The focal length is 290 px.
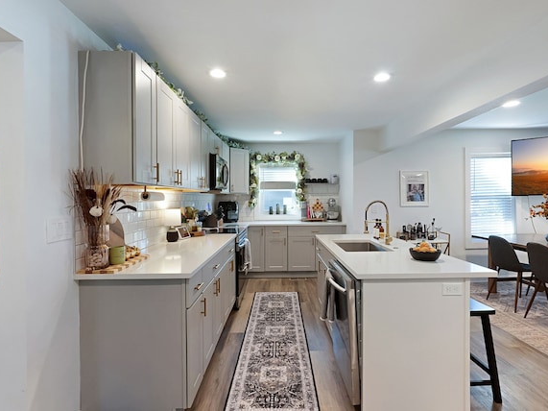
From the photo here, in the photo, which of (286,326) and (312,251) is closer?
(286,326)

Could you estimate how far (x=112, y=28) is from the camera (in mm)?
1936

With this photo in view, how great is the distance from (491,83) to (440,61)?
0.43 metres

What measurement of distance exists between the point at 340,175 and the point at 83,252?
14.9 feet

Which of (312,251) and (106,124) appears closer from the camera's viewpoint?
(106,124)

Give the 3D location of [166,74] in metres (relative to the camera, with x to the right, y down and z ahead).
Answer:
(-0.95, -1.16, 2.62)

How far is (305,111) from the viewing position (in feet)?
12.1

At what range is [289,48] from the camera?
7.12 ft

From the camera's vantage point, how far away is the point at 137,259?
212 centimetres

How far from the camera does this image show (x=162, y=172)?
2276 mm

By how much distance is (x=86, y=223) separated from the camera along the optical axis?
1.83 meters

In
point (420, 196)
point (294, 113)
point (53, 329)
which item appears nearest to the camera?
point (53, 329)

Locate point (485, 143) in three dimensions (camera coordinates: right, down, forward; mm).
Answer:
(3492, -1022, 4768)

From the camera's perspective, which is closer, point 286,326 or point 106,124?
point 106,124

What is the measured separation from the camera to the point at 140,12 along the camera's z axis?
176 cm

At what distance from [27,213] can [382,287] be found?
6.33ft

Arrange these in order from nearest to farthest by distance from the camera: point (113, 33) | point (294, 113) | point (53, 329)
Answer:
point (53, 329), point (113, 33), point (294, 113)

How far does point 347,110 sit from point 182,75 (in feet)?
6.63

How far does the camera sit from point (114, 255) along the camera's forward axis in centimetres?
191

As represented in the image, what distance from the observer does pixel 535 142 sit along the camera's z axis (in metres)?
4.41

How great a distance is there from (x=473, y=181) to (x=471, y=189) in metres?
0.15

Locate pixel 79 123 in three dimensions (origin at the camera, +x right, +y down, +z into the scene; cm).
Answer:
(-118, -50, 181)

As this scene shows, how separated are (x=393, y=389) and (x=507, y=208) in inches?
179
